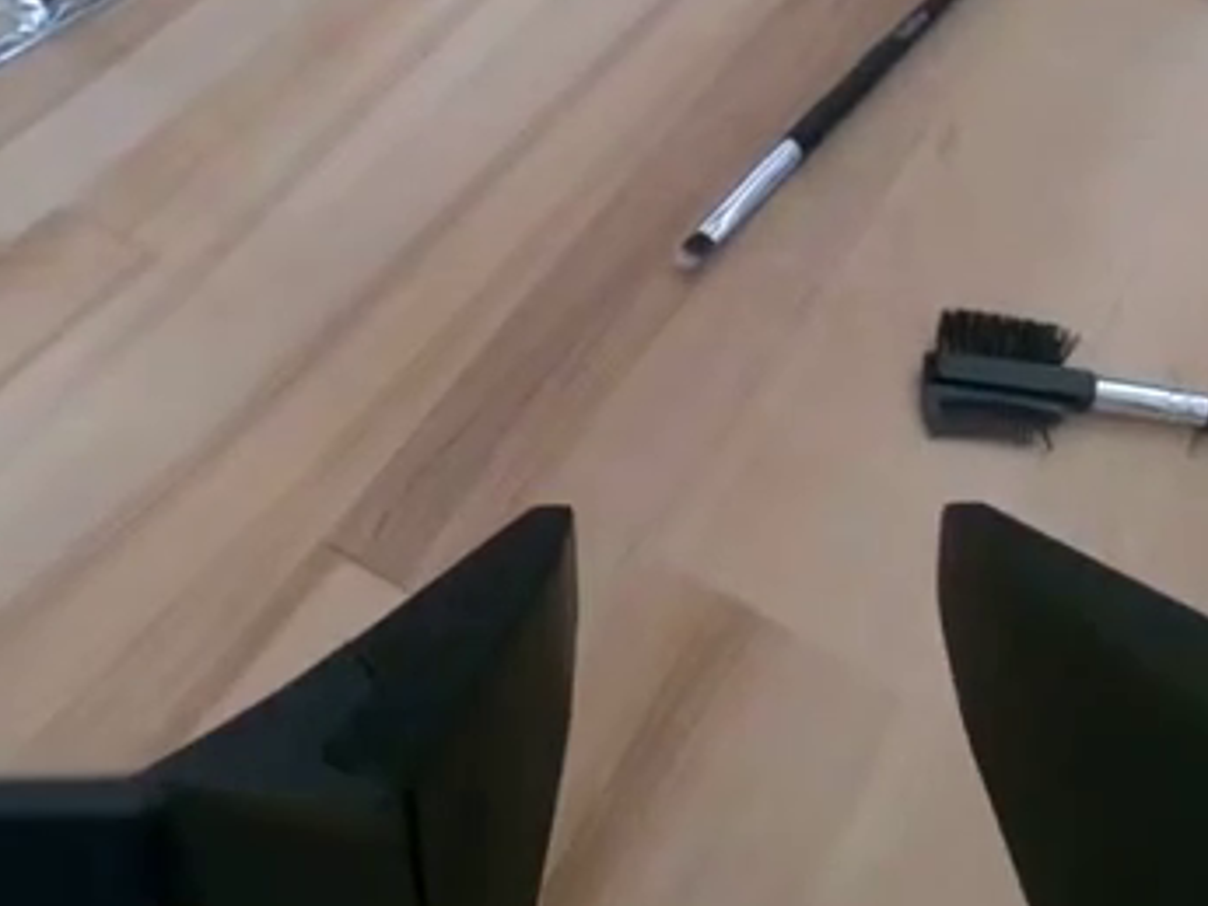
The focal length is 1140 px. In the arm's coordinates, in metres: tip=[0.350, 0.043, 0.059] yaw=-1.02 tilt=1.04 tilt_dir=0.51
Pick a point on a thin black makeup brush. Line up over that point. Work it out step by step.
Thin black makeup brush: at (999, 386)
Going straight down, the gripper lands at: (706, 800)
Gap right in the image ≈ 0.052 m
Gap up in the image ≈ 0.070 m
Image right, in the arm's axes = (cos(yaw), sin(yaw)) = (cos(-1.02), sin(-1.02)) = (0.523, -0.852)
Image up, in the arm's axes = (-sin(yaw), cos(yaw)) = (0.852, 0.523)
Move = gap right · image right + gap up · image up = 0.052 · (0.523, -0.852) + 0.070 · (0.852, 0.523) = (0.087, -0.008) m
New position = tip + move = (0.350, 0.043) + (0.087, -0.008) = (0.437, 0.035) m
Distance to move = √(0.087² + (-0.008)²) = 0.087 m
Lined up before the move (within 0.02 m)? 0.087 ≥ 0.02, so no
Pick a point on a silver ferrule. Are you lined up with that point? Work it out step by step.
Silver ferrule: at (1125, 397)
Going straight down, the gripper lands at: (706, 800)
Gap right in the image ≈ 0.075 m
Gap up in the image ≈ 0.069 m
Image right, in the arm's axes = (cos(yaw), sin(yaw)) = (cos(-1.02), sin(-1.02)) = (0.523, -0.852)
Image up, in the arm's axes = (-sin(yaw), cos(yaw)) = (0.852, 0.523)
Move = gap right · image right + gap up · image up = 0.075 · (0.523, -0.852) + 0.069 · (0.852, 0.523) = (0.098, -0.028) m
New position = tip + move = (0.350, 0.043) + (0.098, -0.028) = (0.448, 0.015) m
Distance to move = √(0.098² + (-0.028)²) = 0.102 m
Lined up (within 0.02 m)? 0.102 ≥ 0.02, so no
